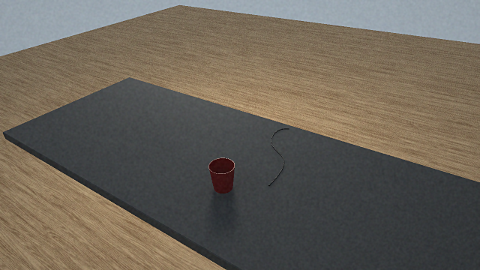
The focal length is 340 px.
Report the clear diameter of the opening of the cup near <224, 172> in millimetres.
63

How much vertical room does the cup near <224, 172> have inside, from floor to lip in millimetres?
61

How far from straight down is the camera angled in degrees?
58

